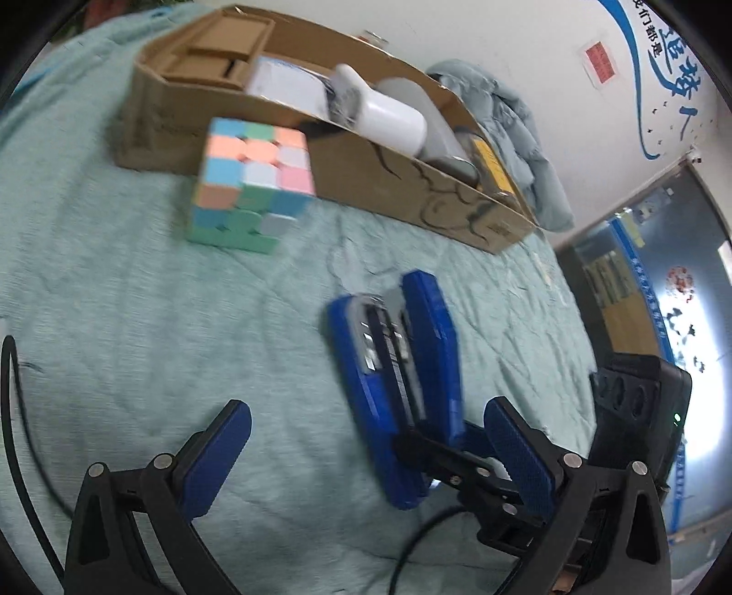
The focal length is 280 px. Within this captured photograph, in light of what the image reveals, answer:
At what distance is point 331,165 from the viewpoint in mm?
197

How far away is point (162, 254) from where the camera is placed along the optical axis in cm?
13.6

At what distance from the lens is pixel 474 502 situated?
111mm

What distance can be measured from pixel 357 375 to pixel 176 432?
107mm

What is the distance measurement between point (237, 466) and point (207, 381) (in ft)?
0.15

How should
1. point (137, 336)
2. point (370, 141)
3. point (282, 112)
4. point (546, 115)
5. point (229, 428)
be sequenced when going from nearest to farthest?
1. point (229, 428)
2. point (137, 336)
3. point (282, 112)
4. point (370, 141)
5. point (546, 115)

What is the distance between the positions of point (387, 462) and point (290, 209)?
0.16 metres

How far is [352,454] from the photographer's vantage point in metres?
0.15

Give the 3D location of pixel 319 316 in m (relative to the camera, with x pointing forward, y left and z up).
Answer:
(0.181, 0.029, 0.001)

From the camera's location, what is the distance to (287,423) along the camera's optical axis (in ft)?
0.47

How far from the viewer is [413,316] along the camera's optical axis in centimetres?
18.3

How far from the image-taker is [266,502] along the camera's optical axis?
11.8 cm

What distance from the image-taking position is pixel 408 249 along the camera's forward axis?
0.26m

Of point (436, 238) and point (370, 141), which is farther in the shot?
point (436, 238)

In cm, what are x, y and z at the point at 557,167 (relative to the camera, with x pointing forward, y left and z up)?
(122.9, -116.1, 89.9)

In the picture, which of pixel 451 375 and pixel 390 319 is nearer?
pixel 451 375

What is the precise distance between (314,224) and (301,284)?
57 mm

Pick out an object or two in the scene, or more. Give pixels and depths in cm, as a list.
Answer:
- pastel puzzle cube [251, 182]: 12.5 cm
- grey jacket [517, 128]: 47.5 cm
- cardboard box [366, 179]: 21.7 cm
- white fan [393, 119]: 18.3 cm
